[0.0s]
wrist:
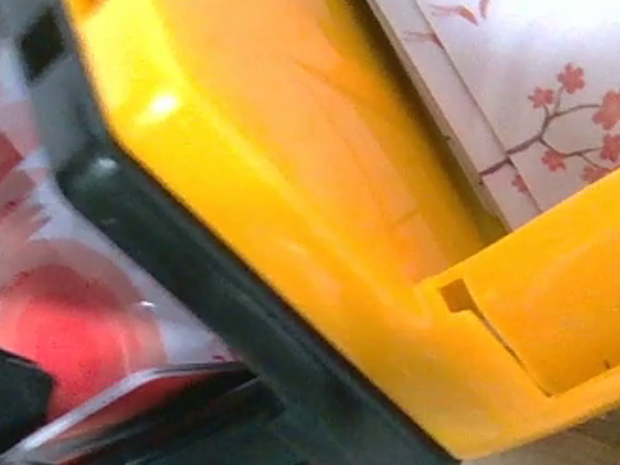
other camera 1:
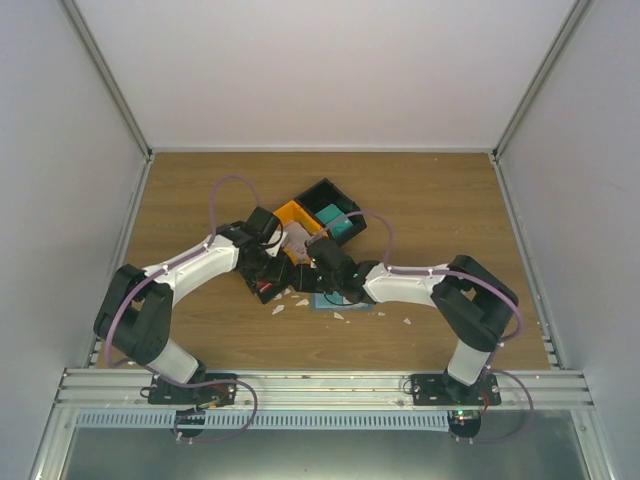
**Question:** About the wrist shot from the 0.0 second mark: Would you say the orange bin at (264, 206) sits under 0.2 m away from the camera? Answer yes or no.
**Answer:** Yes

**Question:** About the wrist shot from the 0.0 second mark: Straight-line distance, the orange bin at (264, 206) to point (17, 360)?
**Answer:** Looks like 0.064 m.

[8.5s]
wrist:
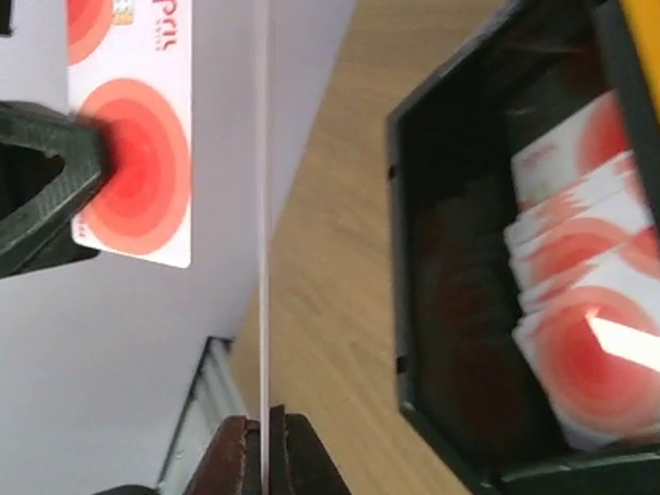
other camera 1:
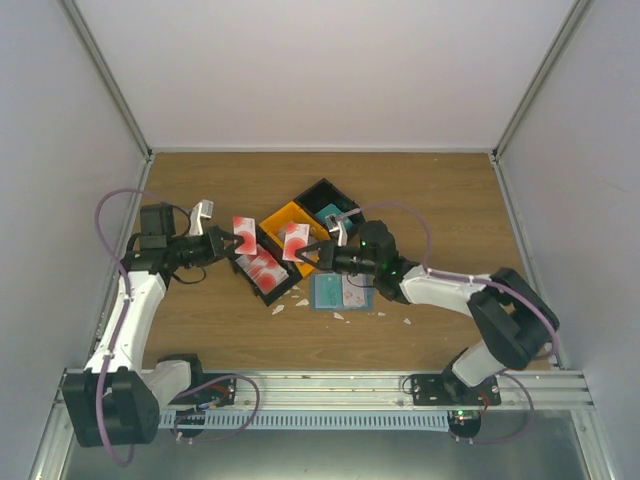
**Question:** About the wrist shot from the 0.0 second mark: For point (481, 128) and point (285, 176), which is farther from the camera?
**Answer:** It's point (481, 128).

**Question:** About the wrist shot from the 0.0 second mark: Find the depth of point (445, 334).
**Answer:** Somewhere near 0.085 m.

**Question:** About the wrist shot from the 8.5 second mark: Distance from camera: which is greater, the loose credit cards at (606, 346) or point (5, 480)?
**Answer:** Farther: point (5, 480)

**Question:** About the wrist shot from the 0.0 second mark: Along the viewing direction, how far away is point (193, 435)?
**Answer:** The camera is 0.100 m from point (193, 435).

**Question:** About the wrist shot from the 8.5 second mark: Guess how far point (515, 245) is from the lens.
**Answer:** I'd say 0.284 m.

